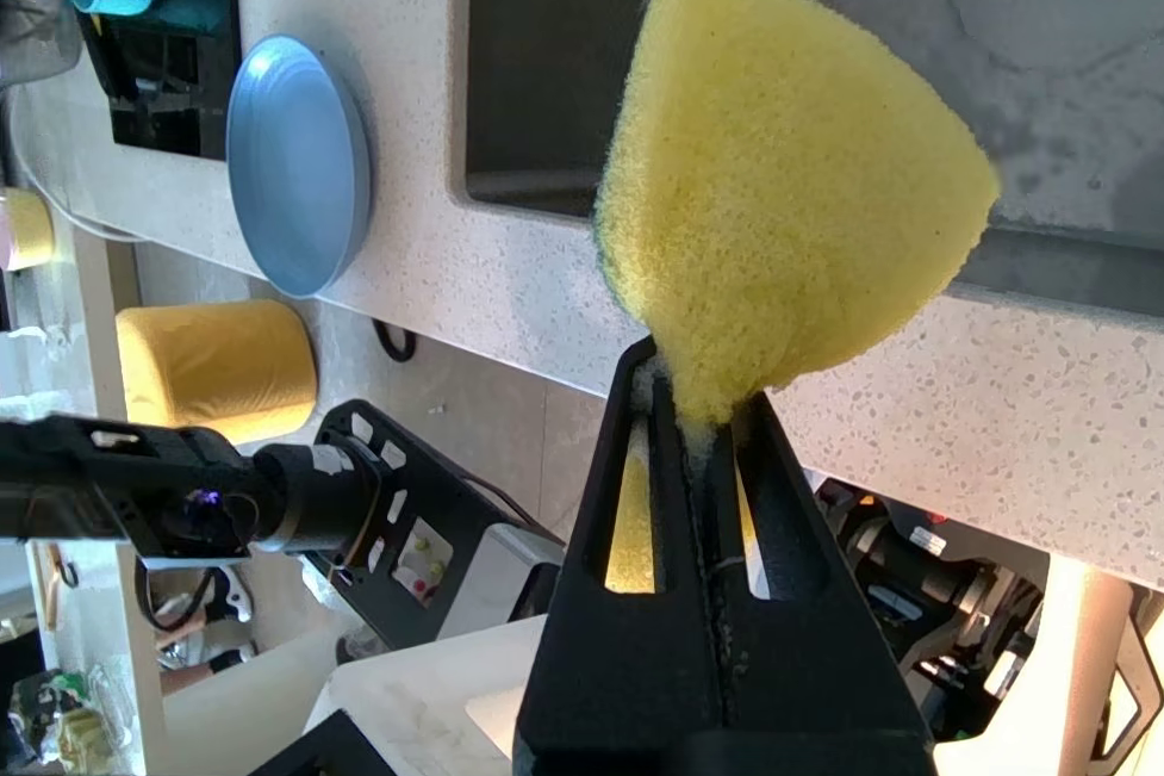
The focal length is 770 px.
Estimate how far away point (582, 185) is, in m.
0.598
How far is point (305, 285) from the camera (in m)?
0.619
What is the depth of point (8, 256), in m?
1.101
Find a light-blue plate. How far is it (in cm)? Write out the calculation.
Pixel: (298, 147)
Opposite edges: (294, 39), (303, 297)
Span in the image = √((303 - 294)² + (297 - 39)²) = 258 px
Real span ≈ 19.4 cm
Depth = focal length · real span / span in the image = 770 · 19.4 / 258 = 57.9 cm
